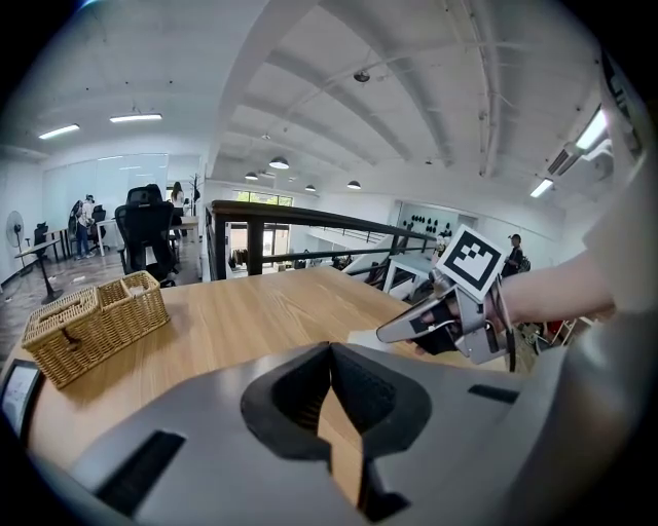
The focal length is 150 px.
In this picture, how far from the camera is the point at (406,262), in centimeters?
I'd estimate 136.2 cm.
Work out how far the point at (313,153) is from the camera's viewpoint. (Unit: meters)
Close to 5.166 m.
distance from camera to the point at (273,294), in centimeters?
Around 46.5 cm.
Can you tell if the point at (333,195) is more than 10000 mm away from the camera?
no
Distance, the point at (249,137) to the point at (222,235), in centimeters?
Just about 567.5 cm.
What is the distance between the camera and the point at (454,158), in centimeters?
About 337.4 cm.
